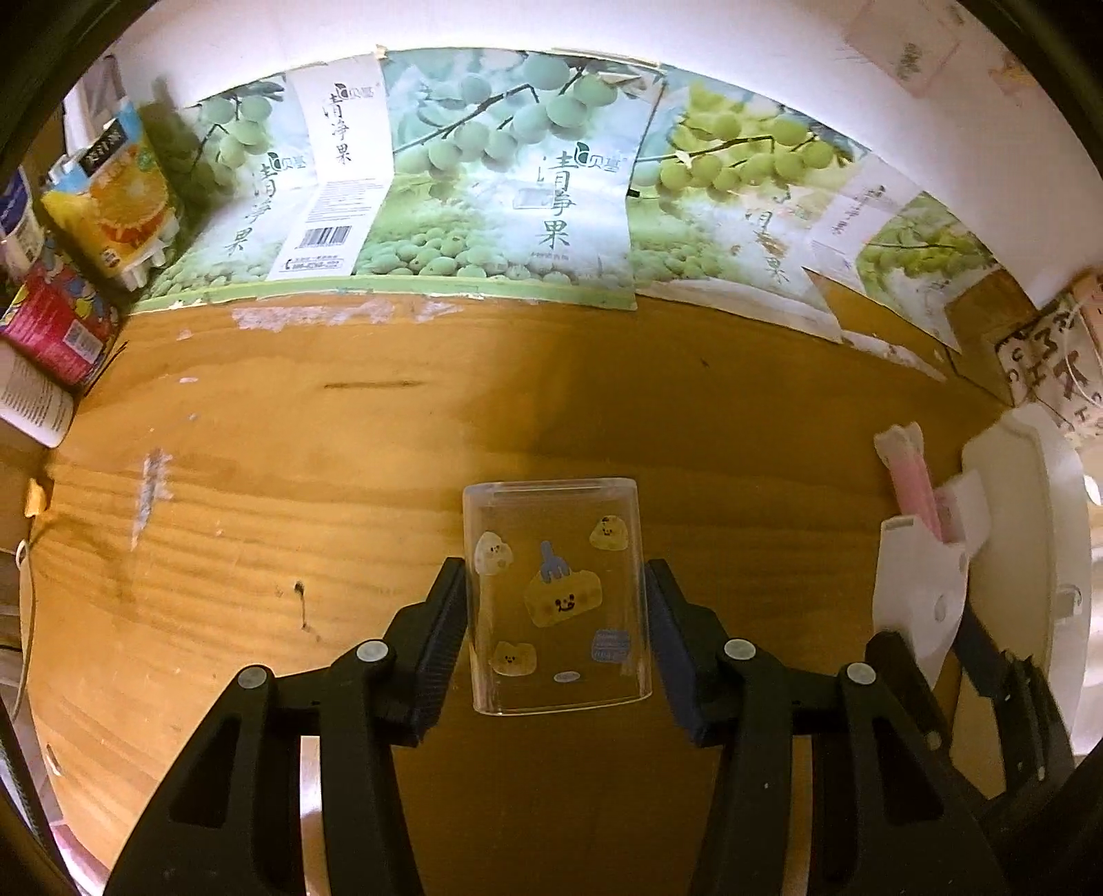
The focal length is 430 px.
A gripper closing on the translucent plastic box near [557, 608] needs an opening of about 4.4 centimeters.
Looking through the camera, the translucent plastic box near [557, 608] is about 9.7 centimeters away.
